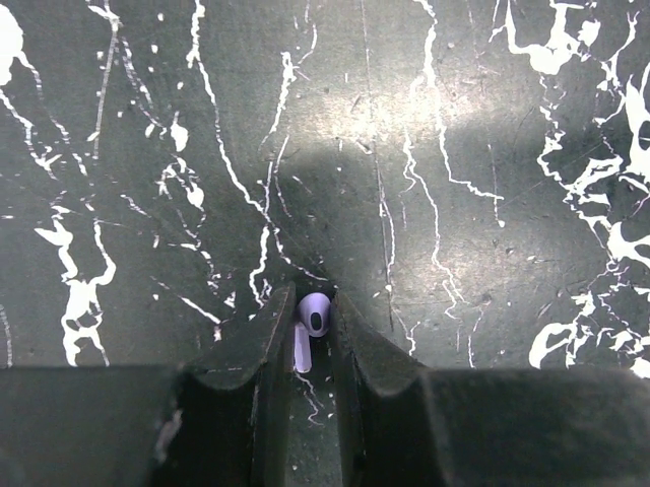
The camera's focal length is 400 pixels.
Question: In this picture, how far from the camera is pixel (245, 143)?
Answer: 14.3 cm

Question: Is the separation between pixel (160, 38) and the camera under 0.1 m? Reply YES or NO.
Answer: NO

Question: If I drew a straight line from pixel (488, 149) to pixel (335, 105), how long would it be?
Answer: 5.7 cm

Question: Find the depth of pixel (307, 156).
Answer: 14.4 cm

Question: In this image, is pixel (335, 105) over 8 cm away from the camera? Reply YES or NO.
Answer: YES

